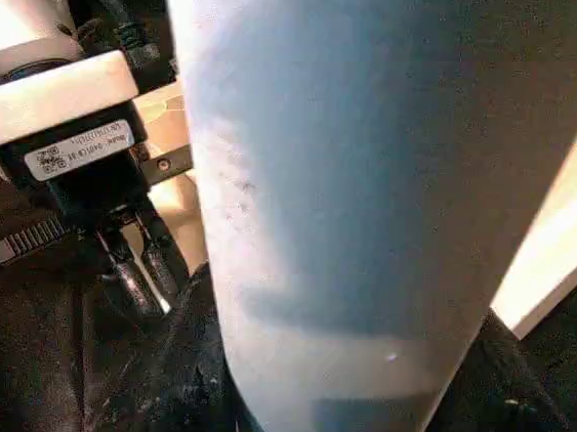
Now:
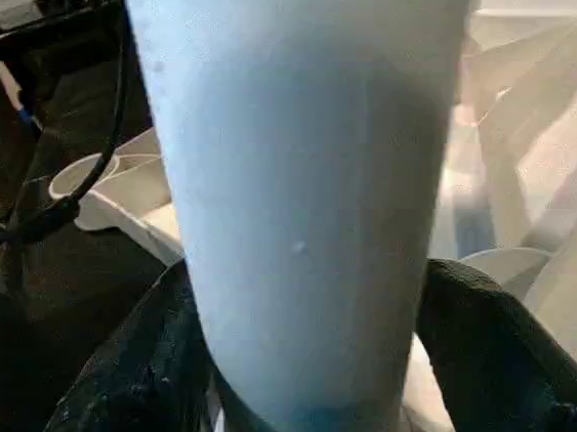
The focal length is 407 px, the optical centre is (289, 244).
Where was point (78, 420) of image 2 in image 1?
on the gripper
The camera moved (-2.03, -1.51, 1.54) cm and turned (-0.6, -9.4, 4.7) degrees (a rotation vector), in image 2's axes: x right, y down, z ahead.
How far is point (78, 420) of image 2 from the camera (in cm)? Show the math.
Same point in image 1: it moves with the camera, so can't triangulate
Depth by eye ≈ 5.4 cm
